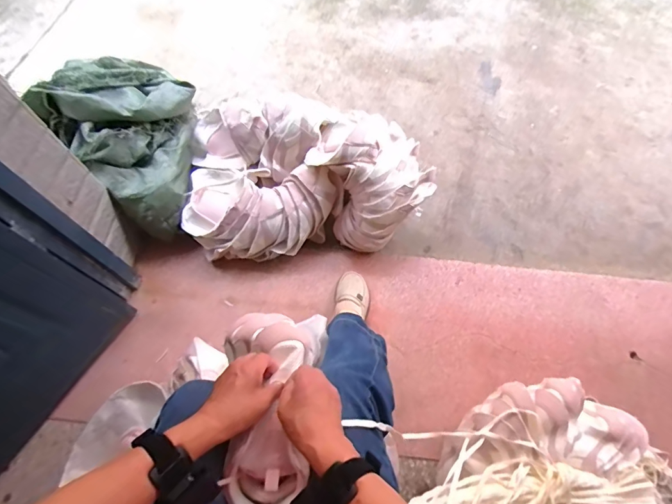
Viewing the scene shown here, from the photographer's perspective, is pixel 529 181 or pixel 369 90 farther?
pixel 369 90

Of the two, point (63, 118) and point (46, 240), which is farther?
point (63, 118)

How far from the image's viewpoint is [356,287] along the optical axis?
99.5 cm

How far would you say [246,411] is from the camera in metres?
0.450

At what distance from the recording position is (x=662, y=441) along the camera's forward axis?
84.7cm

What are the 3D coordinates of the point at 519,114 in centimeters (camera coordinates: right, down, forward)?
(69.3, -51.9, 142.1)

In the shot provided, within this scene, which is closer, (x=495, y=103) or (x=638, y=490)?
(x=638, y=490)

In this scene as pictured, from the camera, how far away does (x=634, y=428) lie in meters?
0.741

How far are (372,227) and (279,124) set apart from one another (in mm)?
353

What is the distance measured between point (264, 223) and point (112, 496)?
2.345ft

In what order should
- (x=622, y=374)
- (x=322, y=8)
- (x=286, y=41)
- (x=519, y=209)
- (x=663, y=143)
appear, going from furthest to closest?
(x=322, y=8) > (x=286, y=41) > (x=663, y=143) > (x=519, y=209) > (x=622, y=374)

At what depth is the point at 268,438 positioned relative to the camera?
493 millimetres

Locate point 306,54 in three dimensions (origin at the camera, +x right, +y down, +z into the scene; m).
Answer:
(-0.119, -0.825, 1.656)

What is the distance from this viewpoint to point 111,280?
0.994m

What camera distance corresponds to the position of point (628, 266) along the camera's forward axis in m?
1.064

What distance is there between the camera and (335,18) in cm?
183.0

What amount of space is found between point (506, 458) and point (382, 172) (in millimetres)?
660

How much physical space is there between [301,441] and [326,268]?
677 millimetres

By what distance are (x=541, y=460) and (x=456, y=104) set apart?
1.201m

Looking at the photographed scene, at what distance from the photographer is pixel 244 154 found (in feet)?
3.460

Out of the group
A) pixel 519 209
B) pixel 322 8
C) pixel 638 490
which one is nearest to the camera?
pixel 638 490

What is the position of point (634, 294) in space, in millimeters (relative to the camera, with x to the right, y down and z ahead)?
(829, 117, 1015)

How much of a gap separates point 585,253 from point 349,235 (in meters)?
0.703
